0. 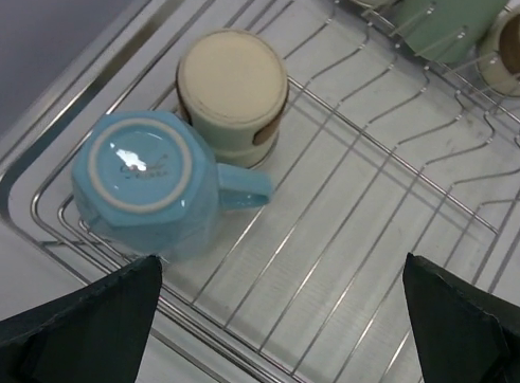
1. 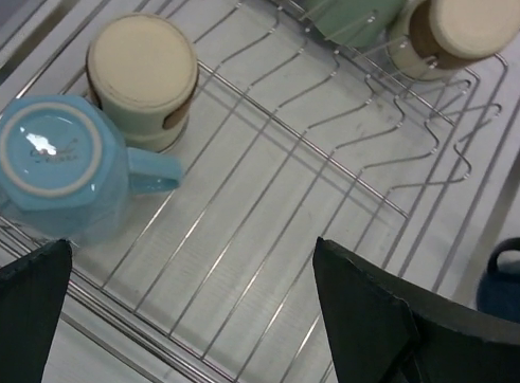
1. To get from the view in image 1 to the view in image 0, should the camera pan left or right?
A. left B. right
A
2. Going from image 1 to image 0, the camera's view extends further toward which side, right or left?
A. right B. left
B
